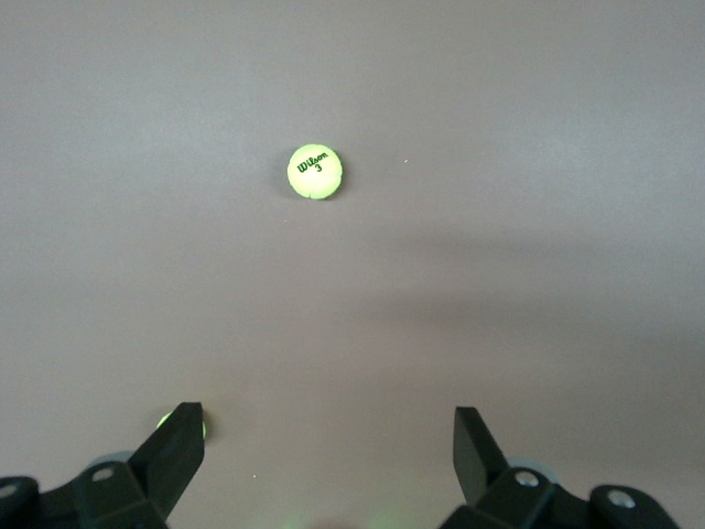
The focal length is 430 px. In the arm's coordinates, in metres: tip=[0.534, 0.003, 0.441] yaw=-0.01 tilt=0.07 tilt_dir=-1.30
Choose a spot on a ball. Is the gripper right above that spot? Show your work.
Ball: pixel (314, 170)
Spot straight below the gripper: (342, 264)
Gap right in the image ≈ -0.030 m
Gap up in the image ≈ 0.126 m
Image right, in the arm's axes = (cos(yaw), sin(yaw)) = (cos(-0.01), sin(-0.01)) = (1.000, -0.010)
Image up, in the arm's axes = (-sin(yaw), cos(yaw)) = (0.010, 1.000)
Move = gap right × image right + gap up × image up = -0.030 × (1.000, -0.010) + 0.126 × (0.010, 1.000) = (-0.029, 0.126) m
New position = tip + move = (0.534, 0.003) + (-0.029, 0.126) = (0.505, 0.129) m
Distance to move = √((-0.029)² + 0.126²) = 0.129 m
Lined up (within 0.02 m)? 0.129 ≥ 0.02, so no
